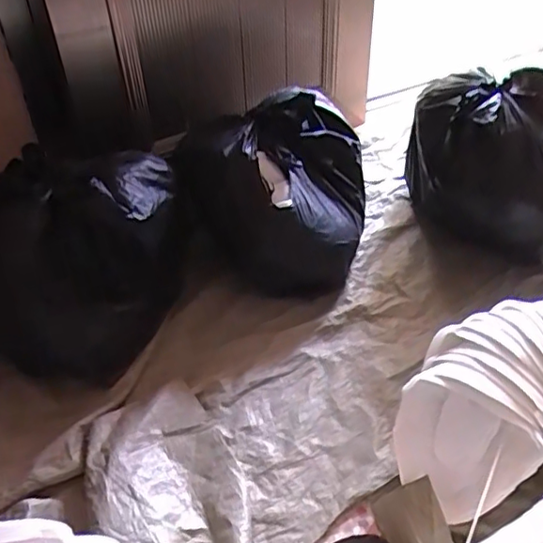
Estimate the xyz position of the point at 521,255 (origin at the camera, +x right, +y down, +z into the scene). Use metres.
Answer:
(0.481, -0.030, 1.145)

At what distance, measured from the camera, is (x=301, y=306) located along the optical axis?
115.2 centimetres

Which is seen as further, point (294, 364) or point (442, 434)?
point (294, 364)

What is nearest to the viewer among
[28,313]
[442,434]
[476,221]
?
[442,434]

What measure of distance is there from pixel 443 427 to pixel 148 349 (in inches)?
20.02

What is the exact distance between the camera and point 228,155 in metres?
1.05

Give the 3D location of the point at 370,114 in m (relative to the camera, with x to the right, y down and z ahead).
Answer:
(0.281, -0.446, 1.697)

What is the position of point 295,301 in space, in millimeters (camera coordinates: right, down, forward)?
(46, 57, 1149)

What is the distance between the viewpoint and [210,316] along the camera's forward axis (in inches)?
43.88

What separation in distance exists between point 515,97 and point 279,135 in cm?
44.4

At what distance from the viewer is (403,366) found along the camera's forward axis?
3.397 feet

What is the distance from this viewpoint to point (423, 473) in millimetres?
865

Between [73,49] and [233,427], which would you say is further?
[73,49]

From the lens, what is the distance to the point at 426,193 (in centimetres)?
123.8

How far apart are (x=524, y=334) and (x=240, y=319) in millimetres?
499

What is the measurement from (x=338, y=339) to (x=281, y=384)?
0.476 feet

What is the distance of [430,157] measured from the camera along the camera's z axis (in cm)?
118.4

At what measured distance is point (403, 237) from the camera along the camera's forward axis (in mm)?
1302

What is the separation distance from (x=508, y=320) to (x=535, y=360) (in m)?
0.07

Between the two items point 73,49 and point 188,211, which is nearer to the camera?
point 188,211

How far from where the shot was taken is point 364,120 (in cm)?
166.4

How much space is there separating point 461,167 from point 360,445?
22.03 inches

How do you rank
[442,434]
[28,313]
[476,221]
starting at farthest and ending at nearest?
[476,221], [28,313], [442,434]
